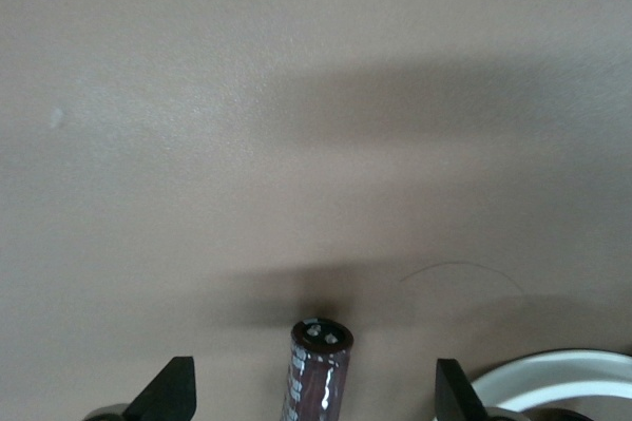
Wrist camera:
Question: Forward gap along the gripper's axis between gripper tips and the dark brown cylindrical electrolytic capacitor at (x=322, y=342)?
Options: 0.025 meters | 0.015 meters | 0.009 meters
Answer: 0.025 meters

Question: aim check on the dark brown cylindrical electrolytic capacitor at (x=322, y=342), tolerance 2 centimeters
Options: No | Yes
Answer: Yes

